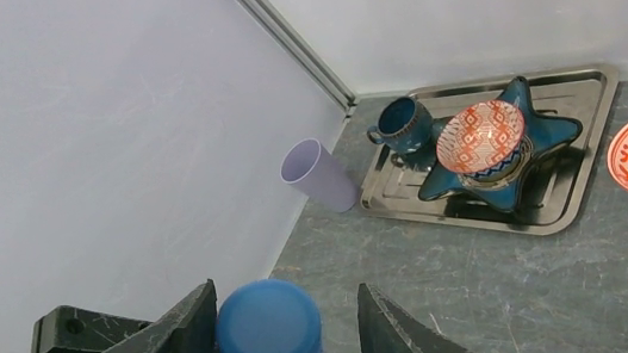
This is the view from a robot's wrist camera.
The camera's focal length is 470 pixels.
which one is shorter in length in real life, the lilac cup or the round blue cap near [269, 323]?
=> The round blue cap
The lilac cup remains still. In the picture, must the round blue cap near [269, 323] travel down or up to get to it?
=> Up
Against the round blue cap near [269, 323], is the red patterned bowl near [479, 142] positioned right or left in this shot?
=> Right
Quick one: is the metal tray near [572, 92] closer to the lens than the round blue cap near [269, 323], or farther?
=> Farther
